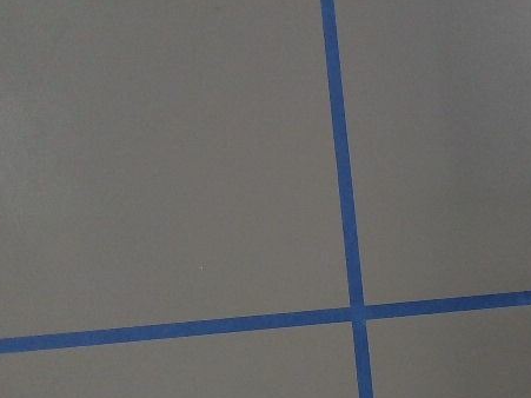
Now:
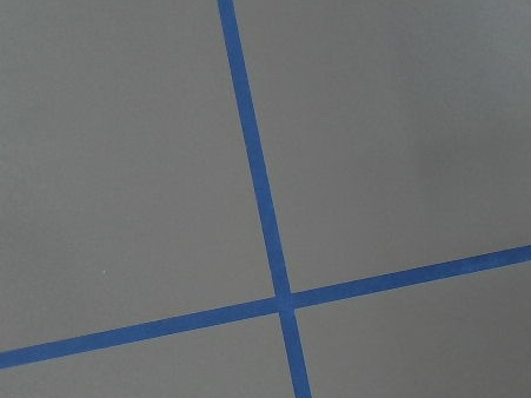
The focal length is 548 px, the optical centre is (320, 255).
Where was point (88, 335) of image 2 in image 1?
[182, 322]
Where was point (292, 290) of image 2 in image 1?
[366, 302]
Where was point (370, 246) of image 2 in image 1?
[438, 271]
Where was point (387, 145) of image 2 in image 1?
[463, 183]
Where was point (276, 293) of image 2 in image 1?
[351, 304]
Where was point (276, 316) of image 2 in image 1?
[349, 324]
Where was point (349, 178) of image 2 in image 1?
[425, 208]
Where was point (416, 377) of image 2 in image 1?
[467, 393]
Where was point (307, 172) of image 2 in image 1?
[389, 199]
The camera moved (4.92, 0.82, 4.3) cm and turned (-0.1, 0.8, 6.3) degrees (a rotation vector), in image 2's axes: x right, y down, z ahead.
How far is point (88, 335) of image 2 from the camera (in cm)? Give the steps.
Match in image 1: (182, 322)
Lens distortion: small
Corrected for the turn = (182, 322) rotated by (0.1, -0.8, -6.3) degrees = (182, 336)
Shift in x = 182 - 88 = 94 px
Pixels from centre = 182 - 320 = -138 px
Depth = (focal length × move right - pixels from centre × move ahead) / shift = (548 × 4.92 - (-138) × 4.3) / 94 = (2696.16 - (-593.4)) / 94 = 3289.56 / 94 = 35.0 cm
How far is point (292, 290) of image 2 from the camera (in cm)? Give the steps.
Match in image 1: (366, 302)
Lens distortion: small
Corrected for the turn = (366, 302) rotated by (0.1, -0.8, -6.3) degrees = (363, 296)
Shift in x = 363 - 292 = 71 px
Pixels from centre = 363 - 320 = 43 px
Depth = (focal length × move right - pixels from centre × move ahead) / shift = (548 × 4.92 - 43 × 4.3) / 71 = (2696.16 - 184.9) / 71 = 2511.26 / 71 = 35.4 cm
